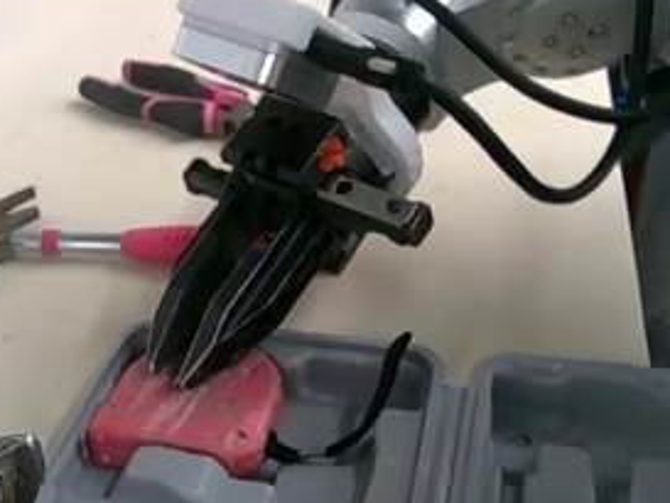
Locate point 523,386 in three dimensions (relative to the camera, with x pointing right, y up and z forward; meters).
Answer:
(0.063, -0.045, 0.321)

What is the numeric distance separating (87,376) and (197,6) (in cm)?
14.0

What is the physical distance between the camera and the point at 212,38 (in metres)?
0.301

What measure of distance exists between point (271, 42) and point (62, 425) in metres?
0.147

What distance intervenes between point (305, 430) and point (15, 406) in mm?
107

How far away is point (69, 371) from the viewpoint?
356 millimetres

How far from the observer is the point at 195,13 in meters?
0.300

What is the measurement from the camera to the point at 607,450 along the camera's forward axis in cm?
30.3

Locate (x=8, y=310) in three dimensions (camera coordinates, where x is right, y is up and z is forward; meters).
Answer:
(-0.133, -0.024, 0.391)

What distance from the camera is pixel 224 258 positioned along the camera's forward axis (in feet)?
1.091

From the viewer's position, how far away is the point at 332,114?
317 mm

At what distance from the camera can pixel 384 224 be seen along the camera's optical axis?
0.329 metres

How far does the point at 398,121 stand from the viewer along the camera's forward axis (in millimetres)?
323

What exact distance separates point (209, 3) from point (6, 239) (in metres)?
0.181

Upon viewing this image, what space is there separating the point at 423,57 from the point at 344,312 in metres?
0.102

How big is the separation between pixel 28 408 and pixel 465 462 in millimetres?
157

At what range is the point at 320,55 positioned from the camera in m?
0.297

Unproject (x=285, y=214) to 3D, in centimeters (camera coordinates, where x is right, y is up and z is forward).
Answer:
(-1.6, 1.2, 33.2)
